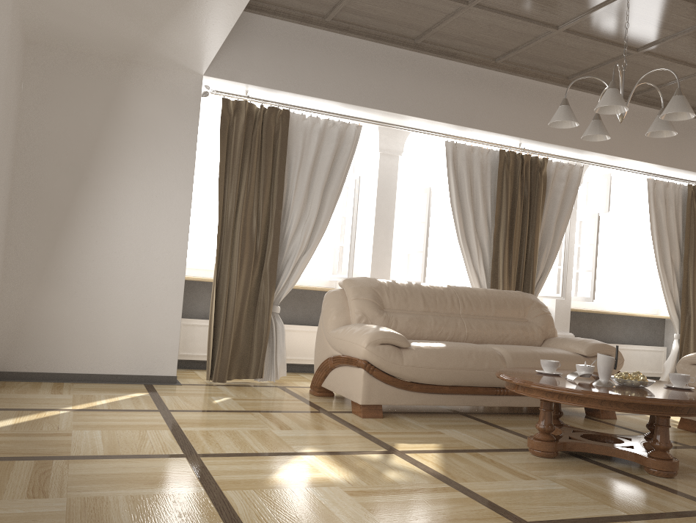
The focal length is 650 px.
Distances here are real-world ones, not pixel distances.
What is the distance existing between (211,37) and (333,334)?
2109mm

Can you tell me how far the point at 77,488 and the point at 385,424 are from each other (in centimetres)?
202

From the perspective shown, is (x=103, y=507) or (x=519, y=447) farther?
(x=519, y=447)

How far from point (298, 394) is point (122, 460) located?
7.17ft

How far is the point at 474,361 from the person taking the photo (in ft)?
14.1

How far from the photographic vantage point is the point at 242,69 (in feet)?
16.3

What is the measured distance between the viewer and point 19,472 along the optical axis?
7.82ft

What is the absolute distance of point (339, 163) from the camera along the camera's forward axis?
5.48 meters

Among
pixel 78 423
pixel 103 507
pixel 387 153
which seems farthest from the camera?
pixel 387 153

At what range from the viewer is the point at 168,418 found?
3549 millimetres

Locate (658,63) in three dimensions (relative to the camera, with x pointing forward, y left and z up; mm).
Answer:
(5543, -2616, 1667)

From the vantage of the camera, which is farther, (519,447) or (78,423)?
(519,447)

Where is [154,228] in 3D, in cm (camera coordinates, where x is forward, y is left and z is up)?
(471, 141, 24)

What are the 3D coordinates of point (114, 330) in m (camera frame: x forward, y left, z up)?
(4.59, 1.66, -0.49)

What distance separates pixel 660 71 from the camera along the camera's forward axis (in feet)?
18.8

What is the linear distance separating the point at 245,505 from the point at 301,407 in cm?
199

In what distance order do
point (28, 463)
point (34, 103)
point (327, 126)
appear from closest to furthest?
point (28, 463)
point (34, 103)
point (327, 126)

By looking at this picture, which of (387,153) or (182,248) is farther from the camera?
(387,153)

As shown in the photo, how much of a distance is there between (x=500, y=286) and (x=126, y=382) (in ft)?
10.9

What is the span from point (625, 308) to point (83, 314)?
6.04 metres

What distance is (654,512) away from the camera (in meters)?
2.56

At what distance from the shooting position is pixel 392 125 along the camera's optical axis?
5.58 m

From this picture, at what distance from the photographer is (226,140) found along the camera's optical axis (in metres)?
5.07
